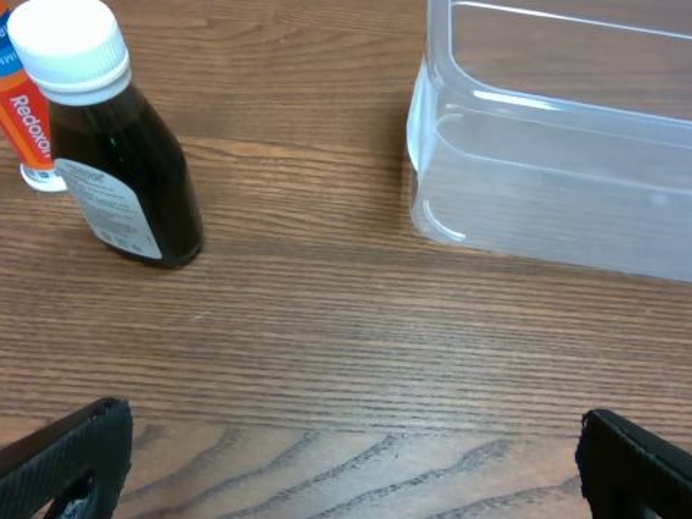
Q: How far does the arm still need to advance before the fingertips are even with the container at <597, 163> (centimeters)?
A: 11.9 centimeters
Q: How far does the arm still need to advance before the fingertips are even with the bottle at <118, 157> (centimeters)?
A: 9.3 centimeters
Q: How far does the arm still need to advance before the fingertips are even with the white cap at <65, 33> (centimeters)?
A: 8.1 centimeters
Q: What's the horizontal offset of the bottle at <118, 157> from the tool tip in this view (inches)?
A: 3.3 inches to the left
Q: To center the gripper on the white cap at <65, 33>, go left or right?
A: left
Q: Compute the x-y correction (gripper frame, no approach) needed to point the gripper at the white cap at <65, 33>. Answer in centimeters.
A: 8.4 centimeters to the left, then 7.2 centimeters up
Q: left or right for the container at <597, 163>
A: right
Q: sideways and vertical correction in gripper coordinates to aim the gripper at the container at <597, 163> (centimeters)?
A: 10.0 centimeters to the right, then 2.4 centimeters up
